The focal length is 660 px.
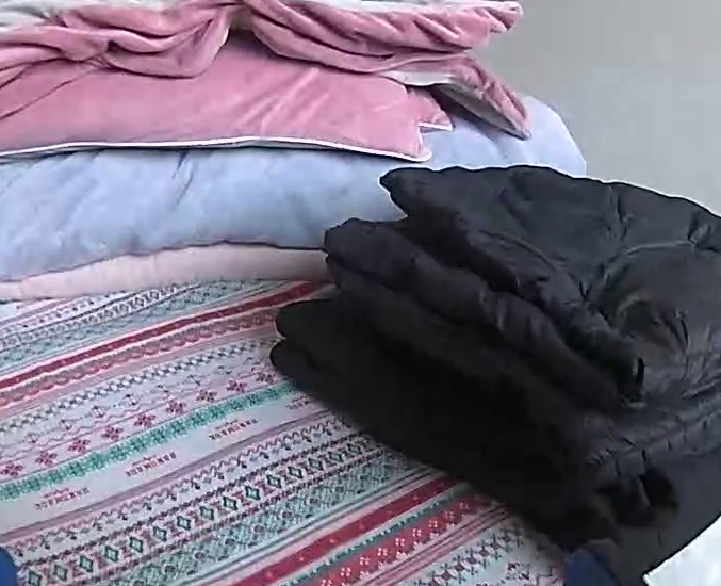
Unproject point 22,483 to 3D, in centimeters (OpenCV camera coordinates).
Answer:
(-23.5, 13.0, 40.2)

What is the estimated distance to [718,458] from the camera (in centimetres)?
36.0

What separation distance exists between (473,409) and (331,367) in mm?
141

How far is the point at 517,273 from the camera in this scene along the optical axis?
34.4cm

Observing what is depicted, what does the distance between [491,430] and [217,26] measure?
43.3 centimetres

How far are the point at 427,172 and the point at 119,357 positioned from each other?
32.1cm

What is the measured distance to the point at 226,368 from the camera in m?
0.563

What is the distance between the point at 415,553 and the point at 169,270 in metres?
0.419

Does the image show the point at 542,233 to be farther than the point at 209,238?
No

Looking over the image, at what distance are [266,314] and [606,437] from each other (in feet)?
1.401

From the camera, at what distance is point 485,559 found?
0.378 metres

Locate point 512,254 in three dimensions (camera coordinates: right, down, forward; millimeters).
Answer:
(85, -23, 361)

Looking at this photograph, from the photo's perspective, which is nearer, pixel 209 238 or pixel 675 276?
pixel 675 276

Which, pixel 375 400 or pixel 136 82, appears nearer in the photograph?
pixel 375 400

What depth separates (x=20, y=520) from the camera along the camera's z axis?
0.369 meters

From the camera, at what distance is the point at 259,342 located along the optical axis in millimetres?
610

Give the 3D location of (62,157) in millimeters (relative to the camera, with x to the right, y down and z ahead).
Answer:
(-305, -148, 625)

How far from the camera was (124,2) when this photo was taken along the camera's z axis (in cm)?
52.8

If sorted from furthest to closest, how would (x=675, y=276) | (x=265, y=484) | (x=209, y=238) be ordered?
(x=209, y=238) > (x=265, y=484) > (x=675, y=276)

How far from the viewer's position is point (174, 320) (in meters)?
0.640

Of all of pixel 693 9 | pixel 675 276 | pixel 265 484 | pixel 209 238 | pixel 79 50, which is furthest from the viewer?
pixel 693 9

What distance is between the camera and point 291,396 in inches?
20.86

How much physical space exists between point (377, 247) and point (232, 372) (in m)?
0.216
